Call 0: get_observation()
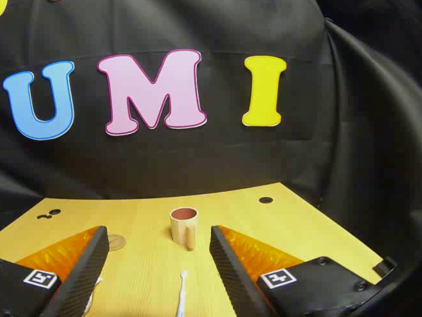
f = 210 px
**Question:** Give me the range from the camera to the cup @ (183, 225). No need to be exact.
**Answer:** 528 mm

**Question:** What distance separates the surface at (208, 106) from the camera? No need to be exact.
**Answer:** 722 mm

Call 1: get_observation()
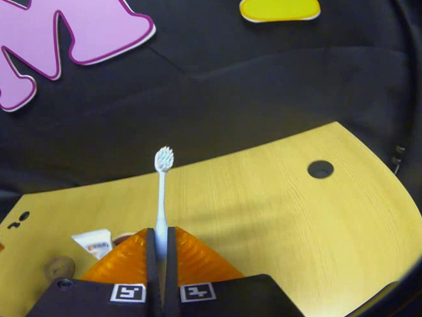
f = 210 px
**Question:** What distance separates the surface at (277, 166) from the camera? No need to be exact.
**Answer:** 424 mm

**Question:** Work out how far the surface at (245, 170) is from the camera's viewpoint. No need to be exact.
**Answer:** 441 mm

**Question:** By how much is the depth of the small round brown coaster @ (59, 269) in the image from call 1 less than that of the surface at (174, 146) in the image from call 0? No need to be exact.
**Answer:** 452 mm

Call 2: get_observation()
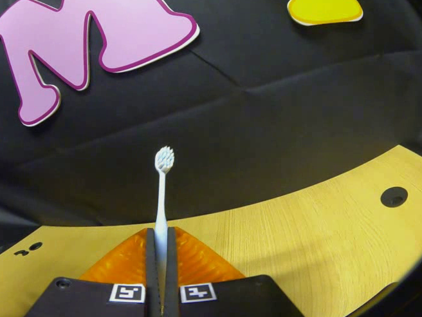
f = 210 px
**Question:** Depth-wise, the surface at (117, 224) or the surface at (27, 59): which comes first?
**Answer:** The surface at (27, 59)

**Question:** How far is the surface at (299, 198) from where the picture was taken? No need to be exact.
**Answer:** 356 mm

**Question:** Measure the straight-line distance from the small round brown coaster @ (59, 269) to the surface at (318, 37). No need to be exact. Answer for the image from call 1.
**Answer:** 757 mm

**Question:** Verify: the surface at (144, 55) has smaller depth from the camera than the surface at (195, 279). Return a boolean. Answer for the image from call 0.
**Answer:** False

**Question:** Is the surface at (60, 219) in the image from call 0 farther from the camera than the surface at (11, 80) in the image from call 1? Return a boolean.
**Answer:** True

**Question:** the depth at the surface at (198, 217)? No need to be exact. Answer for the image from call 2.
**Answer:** 416 mm

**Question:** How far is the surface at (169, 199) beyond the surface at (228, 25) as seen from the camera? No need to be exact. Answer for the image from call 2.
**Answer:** 162 mm

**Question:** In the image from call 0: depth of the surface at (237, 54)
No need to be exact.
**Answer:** 676 mm

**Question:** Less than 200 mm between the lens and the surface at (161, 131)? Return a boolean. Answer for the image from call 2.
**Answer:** False

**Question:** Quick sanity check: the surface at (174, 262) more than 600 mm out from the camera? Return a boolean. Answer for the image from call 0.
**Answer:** False

